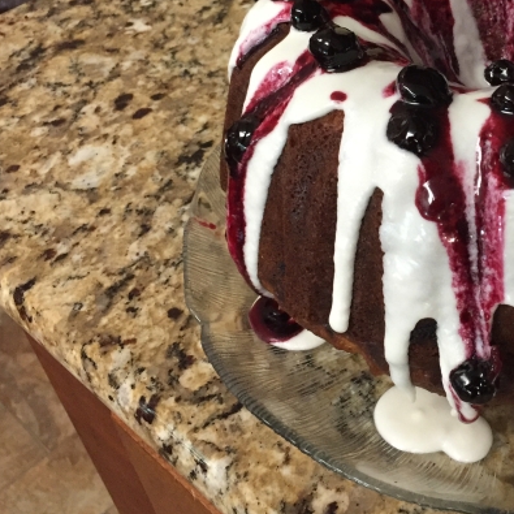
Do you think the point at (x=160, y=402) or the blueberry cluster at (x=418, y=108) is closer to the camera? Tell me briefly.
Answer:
Looks like the blueberry cluster at (x=418, y=108).
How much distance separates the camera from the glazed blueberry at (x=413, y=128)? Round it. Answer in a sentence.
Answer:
I'd estimate 38 cm.
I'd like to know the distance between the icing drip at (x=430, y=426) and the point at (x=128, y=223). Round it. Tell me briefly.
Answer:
Straight line: 17 cm.
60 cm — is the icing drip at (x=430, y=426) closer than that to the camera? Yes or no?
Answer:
yes
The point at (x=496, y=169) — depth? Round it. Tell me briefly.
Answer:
Approximately 38 cm.
